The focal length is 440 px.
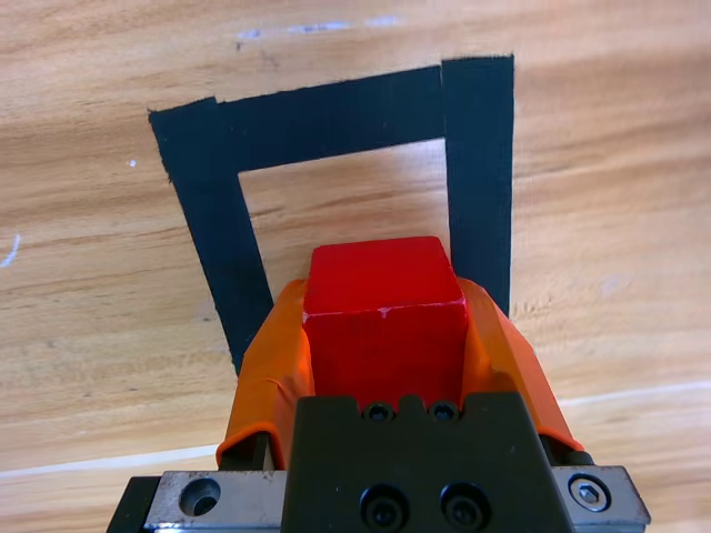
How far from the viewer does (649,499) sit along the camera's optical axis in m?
0.20

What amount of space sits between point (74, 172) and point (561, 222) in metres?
0.15

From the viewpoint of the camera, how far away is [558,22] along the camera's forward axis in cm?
11.5

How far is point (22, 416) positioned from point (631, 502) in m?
0.20

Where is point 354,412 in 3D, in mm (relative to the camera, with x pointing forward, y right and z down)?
(77, 0, 25)

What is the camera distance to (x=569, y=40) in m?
0.12

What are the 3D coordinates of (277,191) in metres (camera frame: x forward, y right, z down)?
(0.134, -0.024, -0.024)

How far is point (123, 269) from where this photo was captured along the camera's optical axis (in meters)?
0.14

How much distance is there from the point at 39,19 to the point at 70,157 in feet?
0.12

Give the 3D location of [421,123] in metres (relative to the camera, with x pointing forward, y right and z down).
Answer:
(0.126, 0.019, -0.042)

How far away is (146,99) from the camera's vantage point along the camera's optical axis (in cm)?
12.1

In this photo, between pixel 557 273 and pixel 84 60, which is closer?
pixel 84 60

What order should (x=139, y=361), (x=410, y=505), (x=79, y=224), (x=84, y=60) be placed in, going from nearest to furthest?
(x=410, y=505) → (x=84, y=60) → (x=79, y=224) → (x=139, y=361)

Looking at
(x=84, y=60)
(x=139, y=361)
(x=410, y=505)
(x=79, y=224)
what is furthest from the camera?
(x=139, y=361)

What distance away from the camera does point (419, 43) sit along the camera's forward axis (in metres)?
0.12

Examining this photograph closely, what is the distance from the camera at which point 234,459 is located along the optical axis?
0.08m

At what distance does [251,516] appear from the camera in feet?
0.23

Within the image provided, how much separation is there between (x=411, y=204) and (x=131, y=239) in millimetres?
90

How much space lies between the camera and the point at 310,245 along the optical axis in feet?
0.47

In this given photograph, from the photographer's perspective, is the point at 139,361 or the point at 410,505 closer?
the point at 410,505

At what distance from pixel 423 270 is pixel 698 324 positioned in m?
0.12

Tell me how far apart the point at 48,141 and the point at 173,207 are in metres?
0.04

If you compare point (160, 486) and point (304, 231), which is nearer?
point (160, 486)
